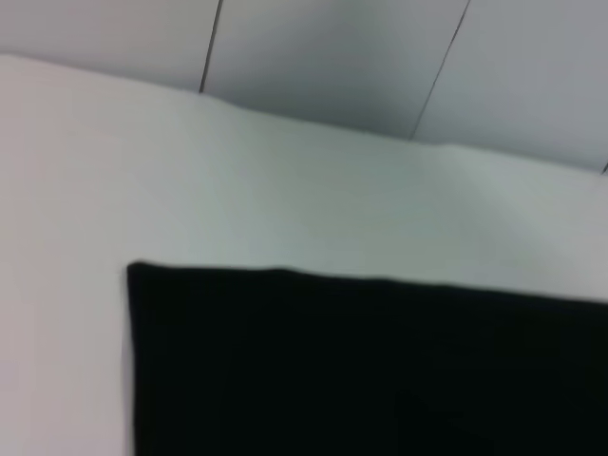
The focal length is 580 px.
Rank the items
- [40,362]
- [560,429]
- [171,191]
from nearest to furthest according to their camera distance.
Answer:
1. [40,362]
2. [560,429]
3. [171,191]

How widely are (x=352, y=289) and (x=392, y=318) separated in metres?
0.040

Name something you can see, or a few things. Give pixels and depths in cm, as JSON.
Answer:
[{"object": "shirt", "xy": [361, 370], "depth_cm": 38.5}]

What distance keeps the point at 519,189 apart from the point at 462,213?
17.1 centimetres

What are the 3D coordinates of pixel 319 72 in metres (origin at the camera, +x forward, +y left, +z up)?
(0.776, -0.030, 0.212)

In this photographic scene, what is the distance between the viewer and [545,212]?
0.739 metres

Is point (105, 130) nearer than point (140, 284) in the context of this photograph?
No

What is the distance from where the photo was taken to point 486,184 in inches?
30.33

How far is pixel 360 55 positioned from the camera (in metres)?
0.773

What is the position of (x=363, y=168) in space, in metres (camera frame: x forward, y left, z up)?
(0.699, -0.079, 0.076)

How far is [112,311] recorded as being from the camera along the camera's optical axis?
14.61 inches

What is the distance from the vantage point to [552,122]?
93.8 cm

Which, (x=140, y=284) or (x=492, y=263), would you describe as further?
(x=492, y=263)

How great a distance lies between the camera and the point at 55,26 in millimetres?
670

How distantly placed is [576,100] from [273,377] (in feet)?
2.585

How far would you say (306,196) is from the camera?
23.18 inches

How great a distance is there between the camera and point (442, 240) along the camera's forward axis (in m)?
0.587

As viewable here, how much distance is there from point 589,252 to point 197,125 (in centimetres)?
47.0
